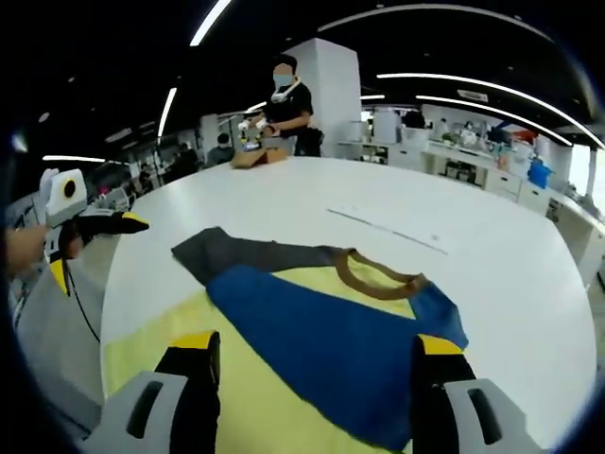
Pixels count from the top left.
How far is the tan ribbed collar near [378, 274] from me, looking through this camera? Measure in inches.
Answer: 10.4
Estimate depth: the cardboard box near [250, 156]. Measure in inches.
Answer: 45.2
Tell me which of the surface at [230, 179] and the surface at [289, 314] is more distant from the lens.
Answer: surface at [230, 179]
Along the viewing direction, how far away is the surface at [320, 320]? Measure in inches.
Answer: 8.3
What's the distance to the surface at [347, 82] from the camera position? Measure in inches.
Answer: 92.8
